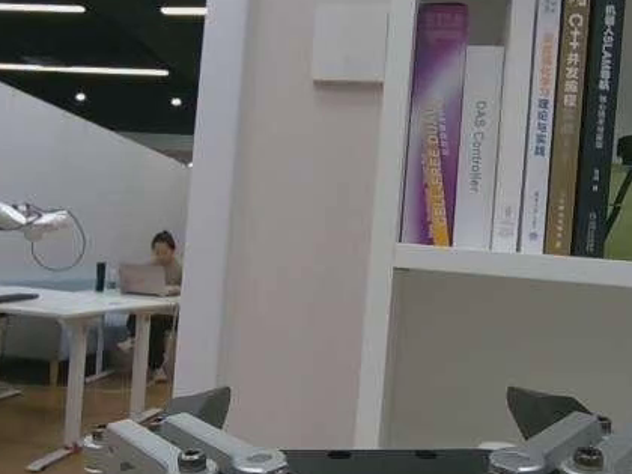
Quick check: how far is the books @ (518, 104) from the point at (62, 414)? (Unit: metres)
approximately 3.489 meters
how far between the point at (519, 188) and the point at (548, 355)
(Unit: metres)
approximately 0.249 meters
what is distance of the point at (62, 414) to the camera
(Unit: metres)
approximately 3.364 meters
Which is at a greater distance from the camera, the point at (18, 262) or the books @ (518, 104)?
the point at (18, 262)
I need the actual distance from the point at (18, 262) to the point at (6, 331), not the on-screen one. (Unit: metres)
approximately 0.498 meters
Please estimate how far the point at (243, 399) lies from the point at (566, 116). (Unit: metres)
approximately 0.468 meters
Estimate depth: the point at (519, 188). (Unit: metres)
approximately 0.467 meters
